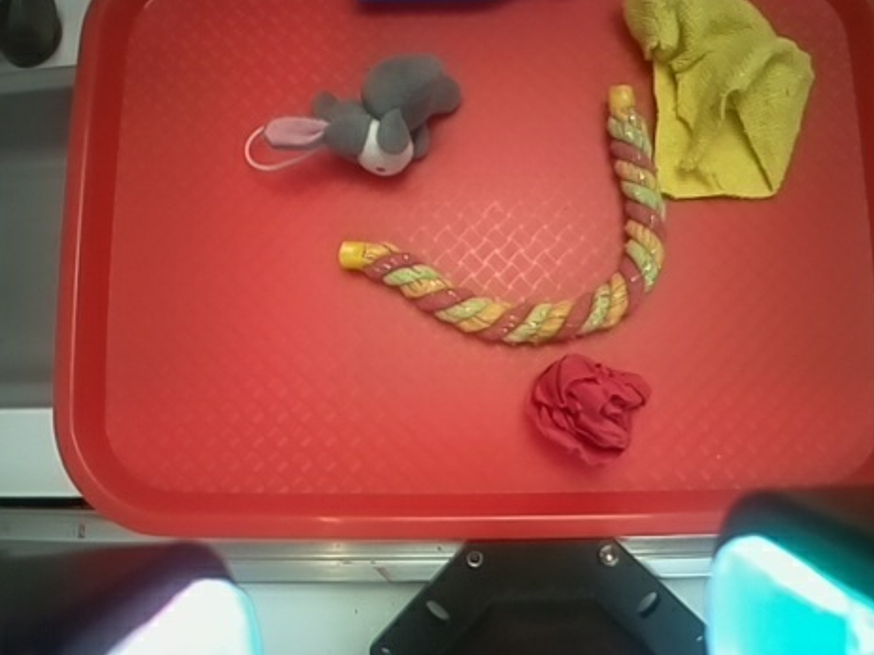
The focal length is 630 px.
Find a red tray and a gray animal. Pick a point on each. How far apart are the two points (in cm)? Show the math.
Red tray: at (202, 414), depth ~ 28.7 cm
Gray animal: at (372, 117), depth ~ 27.5 cm
Difference in the image plane ~ 15.6 cm
Depth difference = 28.7 - 27.5 = 1.2 cm
Straight-line distance = sqrt(difference in the image plane**2 + depth difference**2) = sqrt(15.6**2 + 1.2**2) = 15.6 cm
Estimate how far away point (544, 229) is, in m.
0.30
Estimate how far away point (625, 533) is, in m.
0.28
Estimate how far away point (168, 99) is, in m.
0.30
